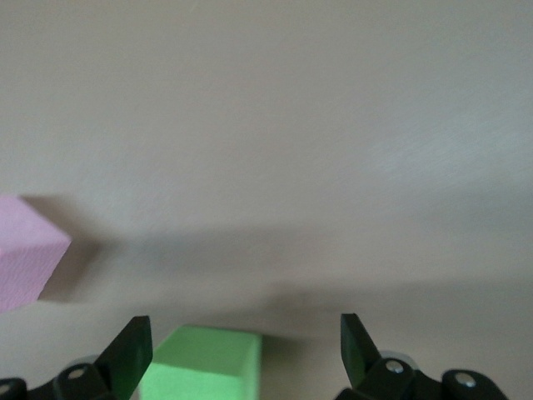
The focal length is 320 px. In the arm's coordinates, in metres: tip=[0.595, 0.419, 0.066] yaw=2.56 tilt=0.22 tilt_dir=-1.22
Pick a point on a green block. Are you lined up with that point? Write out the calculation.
Green block: at (201, 362)
Going straight down, the gripper lands at: (270, 285)
Error right in the image ≈ -0.030 m
Error up in the image ≈ -0.031 m
Image right, in the arm's axes = (cos(yaw), sin(yaw)) = (cos(2.56), sin(2.56)) = (-0.836, 0.549)
Image up, in the arm's axes = (-sin(yaw), cos(yaw)) = (-0.549, -0.836)
Move = error right * image right + error up * image up = -0.030 * (-0.836, 0.549) + (-0.031) * (-0.549, -0.836) = (0.042, 0.009) m
New position = tip + move = (0.595, 0.419) + (0.042, 0.009) = (0.637, 0.428) m
Length of the move = sqrt(0.042^2 + 0.009^2) = 0.043 m
Lined up (within 0.02 m)? 0.043 >= 0.02, so no
